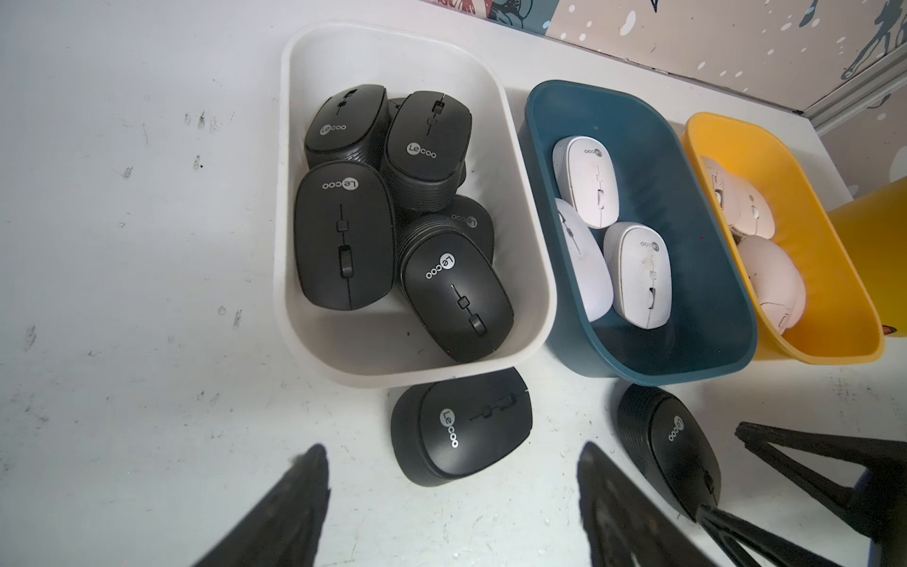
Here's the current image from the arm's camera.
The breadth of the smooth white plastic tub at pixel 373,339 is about 160 mm.
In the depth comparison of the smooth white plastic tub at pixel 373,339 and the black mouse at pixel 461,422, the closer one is the black mouse.
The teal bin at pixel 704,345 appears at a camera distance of 265 mm.
